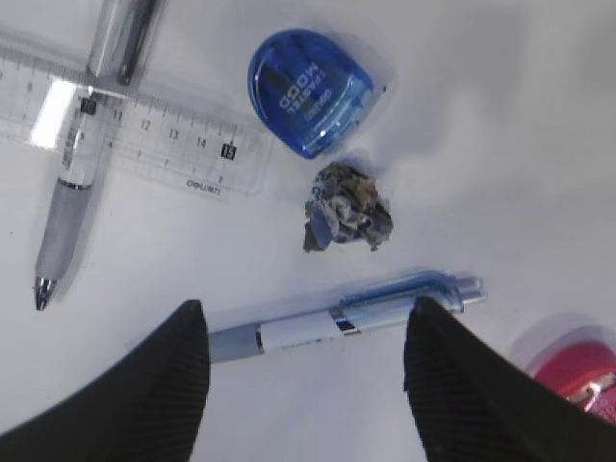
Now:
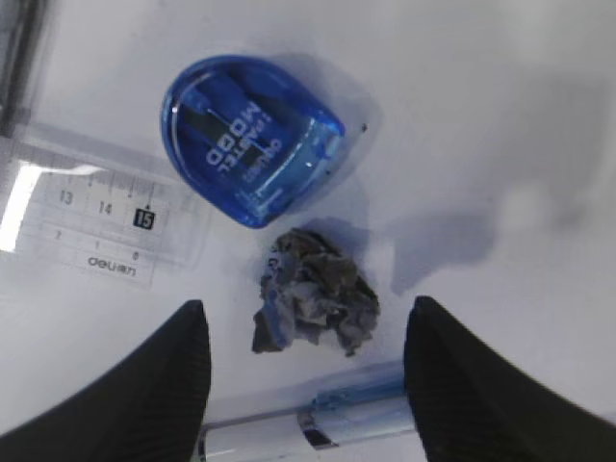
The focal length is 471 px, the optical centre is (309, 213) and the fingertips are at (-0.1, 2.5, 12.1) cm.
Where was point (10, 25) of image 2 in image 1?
[135, 5]
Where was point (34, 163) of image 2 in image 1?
[152, 108]
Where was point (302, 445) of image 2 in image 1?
[334, 331]
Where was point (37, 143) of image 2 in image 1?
[153, 93]
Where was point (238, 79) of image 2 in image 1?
[301, 47]
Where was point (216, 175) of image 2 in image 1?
[284, 117]
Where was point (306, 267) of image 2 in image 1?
[342, 188]
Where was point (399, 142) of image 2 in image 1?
[410, 100]
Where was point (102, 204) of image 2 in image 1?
[199, 140]
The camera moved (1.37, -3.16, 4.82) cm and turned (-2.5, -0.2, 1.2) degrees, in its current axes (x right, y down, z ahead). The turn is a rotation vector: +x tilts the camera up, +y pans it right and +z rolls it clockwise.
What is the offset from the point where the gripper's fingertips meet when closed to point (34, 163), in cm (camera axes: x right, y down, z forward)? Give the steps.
In image 1: (152, 108)
Lens distortion: small
With the camera's turn undone = (152, 108) rotated by (2.5, 0.2, -1.2) degrees = (150, 90)
Parallax in x = 150 − 34 = 116 px
Pixels from centre = 150 − 309 = -159 px
Depth = (focal length × move right − pixels from centre × move ahead) ÷ parallax = (471 × 1.37 − (-159) × 4.82) ÷ 116 = (645.27 − (-766.38)) ÷ 116 = 1411.65 ÷ 116 = 12.2 cm
Right of the camera = (x − centre x) × depth ÷ focal length = (34 − 309) × 12.2 ÷ 471 = -7.1 cm
Down from the camera = (y − centre y) × depth ÷ focal length = (163 − 213) × 12.2 ÷ 471 = -1.3 cm
From the fingertips = (right, down, depth) − fingertips = (-7.1, -1.3, 12.2) − (-0.1, 2.5, 12.1) = (-7.0, -3.8, 0.1) cm
Is that point where the fingertips would close? no
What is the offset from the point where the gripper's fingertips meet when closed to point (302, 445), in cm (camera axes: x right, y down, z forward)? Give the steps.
In image 1: (334, 331)
Lens distortion: small
With the camera's turn undone = (334, 331) rotated by (2.5, 0.2, -1.2) degrees = (338, 309)
Parallax in y = 309 − 445 = -136 px
Pixels from centre = 309 − 213 = 96 px
Depth = (focal length × move down − pixels from centre × move ahead) ÷ parallax = (471 × (-3.16) − 96 × 4.82) ÷ (-136) = (-1488.36 − 462.72) ÷ (-136) = -1951.08 ÷ (-136) = 14.3 cm
Right of the camera = (x − centre x) × depth ÷ focal length = (302 − 309) × 14.3 ÷ 471 = -0.2 cm
Down from the camera = (y − centre y) × depth ÷ focal length = (445 − 213) × 14.3 ÷ 471 = 7.0 cm
From the fingertips = (right, down, depth) − fingertips = (-0.2, 7.0, 14.3) − (-0.1, 2.5, 12.1) = (-0.1, 4.5, 2.2) cm
Is that point where the fingertips would close? no
